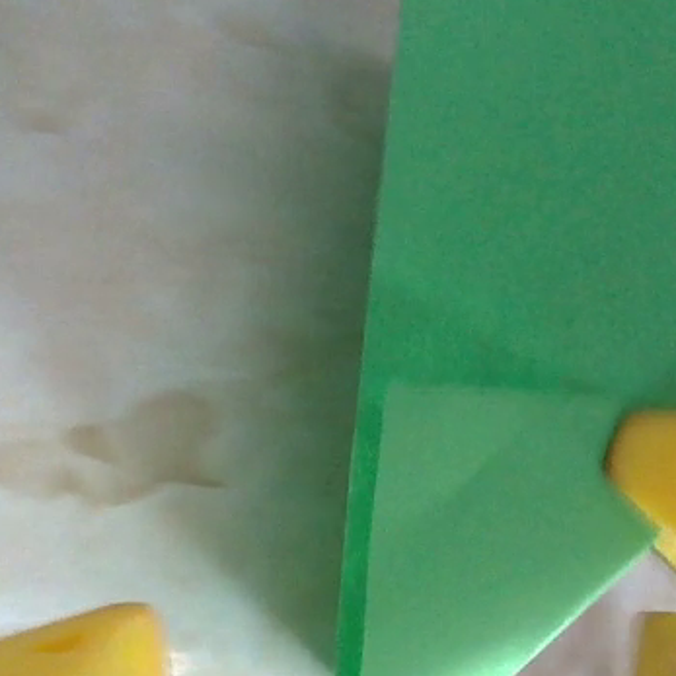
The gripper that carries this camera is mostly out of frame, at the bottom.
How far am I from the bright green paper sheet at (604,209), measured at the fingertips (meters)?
The gap is 0.109 m.
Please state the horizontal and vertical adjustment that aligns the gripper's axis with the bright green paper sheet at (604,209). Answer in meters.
Shift 0.045 m to the right and 0.030 m up.
